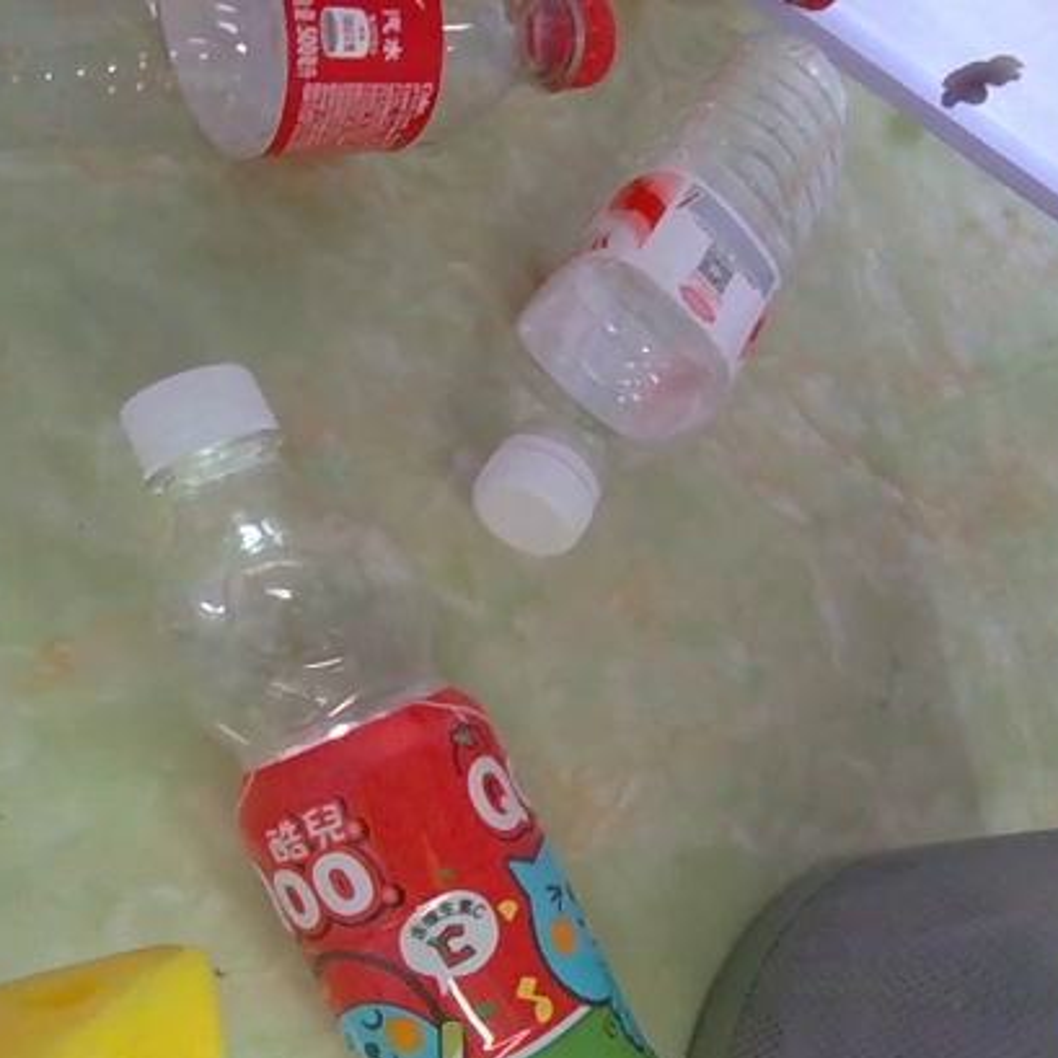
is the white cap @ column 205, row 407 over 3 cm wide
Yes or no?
no
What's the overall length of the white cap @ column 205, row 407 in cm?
3.0 cm
